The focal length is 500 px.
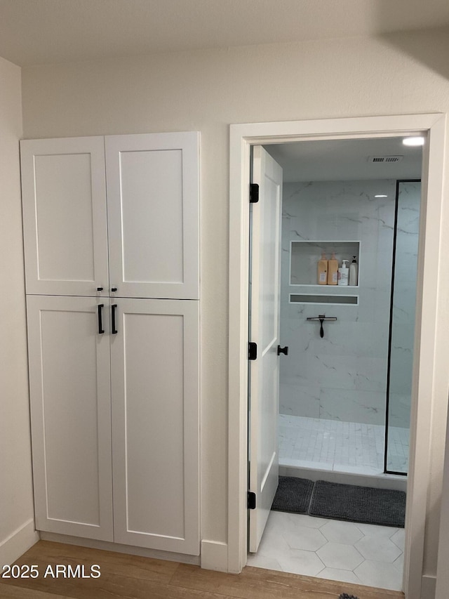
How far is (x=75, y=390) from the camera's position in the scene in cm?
257

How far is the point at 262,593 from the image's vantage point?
2.31 m

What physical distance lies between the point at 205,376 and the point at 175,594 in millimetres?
1008

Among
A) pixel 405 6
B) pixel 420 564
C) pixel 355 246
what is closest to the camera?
pixel 405 6

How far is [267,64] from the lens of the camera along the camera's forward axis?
7.16 feet

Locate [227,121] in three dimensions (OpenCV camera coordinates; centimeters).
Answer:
(1, -80, 225)

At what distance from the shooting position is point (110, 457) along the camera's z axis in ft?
8.34

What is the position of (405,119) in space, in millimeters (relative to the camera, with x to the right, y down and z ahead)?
(747, -740, 2057)

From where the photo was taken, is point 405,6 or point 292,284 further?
point 292,284

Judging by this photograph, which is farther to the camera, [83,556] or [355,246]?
[355,246]

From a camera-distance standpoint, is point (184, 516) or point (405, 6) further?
point (184, 516)

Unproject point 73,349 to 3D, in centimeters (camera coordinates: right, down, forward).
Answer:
(-77, 25, 254)

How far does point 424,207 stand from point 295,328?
2.64 metres

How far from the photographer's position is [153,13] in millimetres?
1877

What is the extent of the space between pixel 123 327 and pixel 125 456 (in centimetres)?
66

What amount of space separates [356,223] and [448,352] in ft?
7.99

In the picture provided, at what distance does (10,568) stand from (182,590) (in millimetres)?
875

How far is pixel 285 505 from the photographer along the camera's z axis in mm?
3109

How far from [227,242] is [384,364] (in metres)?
2.68

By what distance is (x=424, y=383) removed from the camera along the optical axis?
214cm

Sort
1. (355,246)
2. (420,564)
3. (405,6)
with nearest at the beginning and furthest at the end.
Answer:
(405,6) < (420,564) < (355,246)

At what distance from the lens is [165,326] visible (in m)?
2.41

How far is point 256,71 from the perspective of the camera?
2195mm
